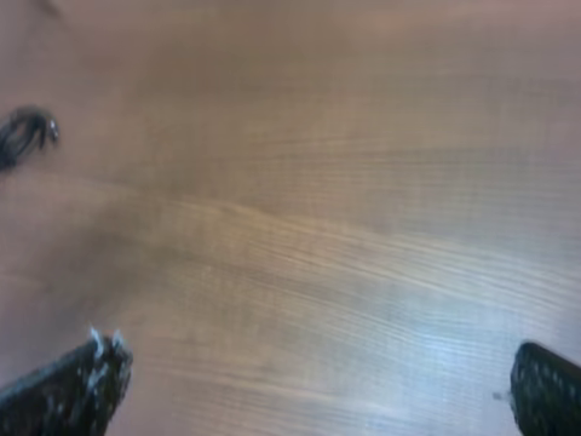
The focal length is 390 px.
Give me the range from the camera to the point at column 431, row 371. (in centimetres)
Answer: The point at column 431, row 371 sits about 33.8 cm away.
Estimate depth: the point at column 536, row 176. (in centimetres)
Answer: That's 36.9 cm.
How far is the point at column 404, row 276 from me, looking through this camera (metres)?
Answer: I'd say 0.381 m.
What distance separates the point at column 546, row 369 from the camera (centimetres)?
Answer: The depth is 7.7 cm.
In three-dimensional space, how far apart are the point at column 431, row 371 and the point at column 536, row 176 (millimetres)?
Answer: Estimated: 216 mm.
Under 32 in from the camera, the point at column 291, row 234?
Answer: Yes.
